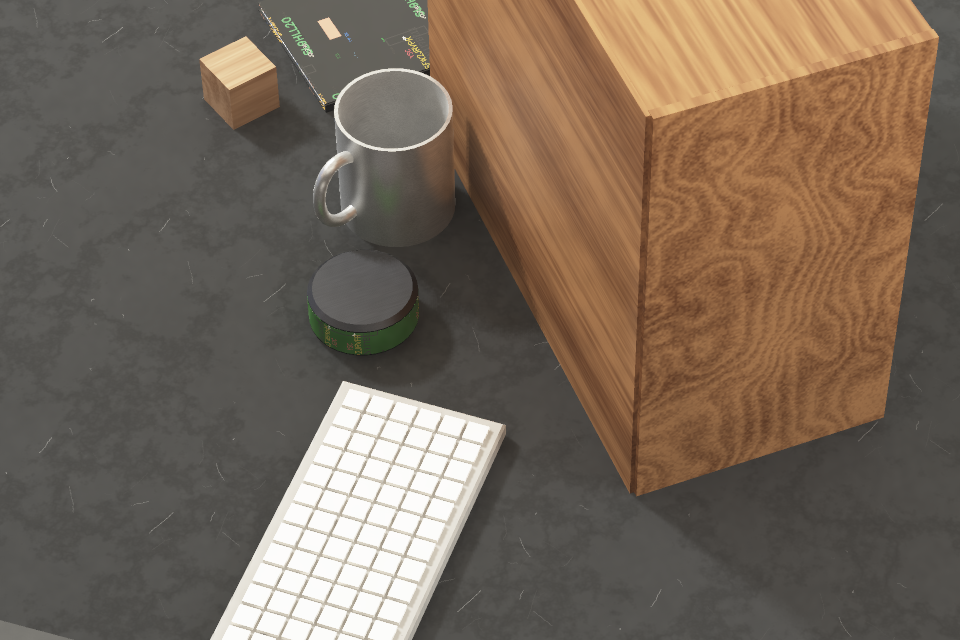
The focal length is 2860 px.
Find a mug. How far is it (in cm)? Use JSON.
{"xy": [387, 178], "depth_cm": 219.5}
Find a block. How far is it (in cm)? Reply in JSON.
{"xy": [239, 82], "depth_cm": 231.4}
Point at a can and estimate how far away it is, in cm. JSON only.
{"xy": [363, 302], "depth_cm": 216.7}
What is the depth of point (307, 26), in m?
2.410
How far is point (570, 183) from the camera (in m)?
2.003
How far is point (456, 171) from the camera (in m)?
2.306
